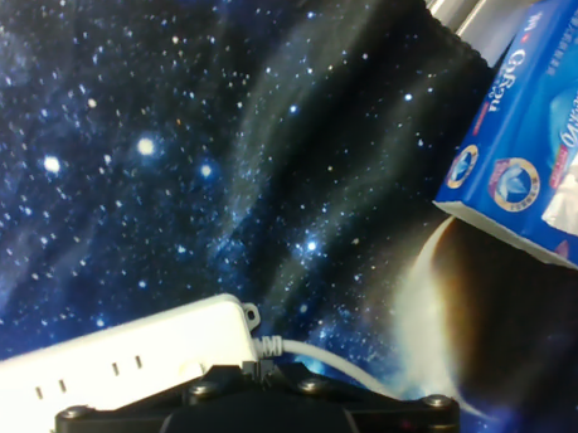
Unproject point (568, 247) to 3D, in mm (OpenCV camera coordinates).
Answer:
(157, 17, 327)

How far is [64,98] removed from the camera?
0.309 metres

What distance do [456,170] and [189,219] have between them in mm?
159

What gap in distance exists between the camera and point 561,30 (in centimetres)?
31.8

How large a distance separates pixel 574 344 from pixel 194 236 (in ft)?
0.842

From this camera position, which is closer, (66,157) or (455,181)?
(66,157)

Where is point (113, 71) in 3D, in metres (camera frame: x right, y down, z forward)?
(-0.097, -0.081, 0.312)

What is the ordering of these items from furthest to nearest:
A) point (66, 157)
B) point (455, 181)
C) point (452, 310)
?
point (452, 310), point (455, 181), point (66, 157)

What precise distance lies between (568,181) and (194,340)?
22.5cm

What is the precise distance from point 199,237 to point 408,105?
0.483ft

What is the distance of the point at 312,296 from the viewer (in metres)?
0.344

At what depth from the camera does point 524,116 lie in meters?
0.318

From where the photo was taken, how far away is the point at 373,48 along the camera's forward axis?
33.6cm

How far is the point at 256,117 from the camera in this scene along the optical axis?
0.327m

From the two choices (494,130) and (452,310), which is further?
(452,310)

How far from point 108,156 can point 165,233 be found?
0.175 feet

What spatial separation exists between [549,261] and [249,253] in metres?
0.183

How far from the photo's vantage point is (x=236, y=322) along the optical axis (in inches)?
12.27

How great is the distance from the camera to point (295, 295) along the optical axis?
34.2cm

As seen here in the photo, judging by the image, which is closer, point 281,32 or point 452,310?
point 281,32

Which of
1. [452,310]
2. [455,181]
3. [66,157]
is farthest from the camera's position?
[452,310]

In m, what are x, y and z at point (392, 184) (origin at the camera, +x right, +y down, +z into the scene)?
(0.062, -0.019, 0.346)

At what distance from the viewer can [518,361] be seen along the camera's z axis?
37.4 centimetres
